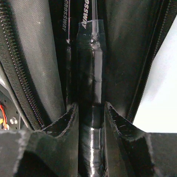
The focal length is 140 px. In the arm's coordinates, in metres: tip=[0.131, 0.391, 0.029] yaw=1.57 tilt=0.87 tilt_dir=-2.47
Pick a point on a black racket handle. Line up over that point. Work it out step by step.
Black racket handle: pixel (90, 69)
Spot straight below the gripper: (92, 105)
Error right in the image ~ 0.004 m
Error up in the image ~ 0.038 m
Image right, in the arm's axes = (cos(yaw), sin(yaw)) = (cos(1.57), sin(1.57)) = (0.001, 1.000)
Image up, in the arm's axes = (-sin(yaw), cos(yaw)) = (-1.000, 0.001)
Move = error right * image right + error up * image up = 0.004 * (0.001, 1.000) + 0.038 * (-1.000, 0.001) = (-0.038, 0.004) m
Goal = tip + move = (0.131, 0.391) + (-0.038, 0.004) = (0.093, 0.395) m
Distance to move = sqrt((-0.038)**2 + 0.004**2) = 0.038 m
Lined up before the move (within 0.02 m)? 0.038 >= 0.02, so no
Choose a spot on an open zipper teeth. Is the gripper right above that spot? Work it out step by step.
Open zipper teeth: pixel (19, 69)
Spot straight below the gripper: (92, 105)
Error right in the image ~ -0.014 m
Error up in the image ~ 0.042 m
Image right, in the arm's axes = (cos(yaw), sin(yaw)) = (cos(1.57), sin(1.57)) = (0.001, 1.000)
Image up, in the arm's axes = (-sin(yaw), cos(yaw)) = (-1.000, 0.001)
Move = error right * image right + error up * image up = -0.014 * (0.001, 1.000) + 0.042 * (-1.000, 0.001) = (-0.042, -0.014) m
Goal = tip + move = (0.131, 0.391) + (-0.042, -0.014) = (0.089, 0.377) m
Distance to move = sqrt((-0.042)**2 + (-0.014)**2) = 0.044 m
Lined up (within 0.02 m)? 0.044 >= 0.02, so no
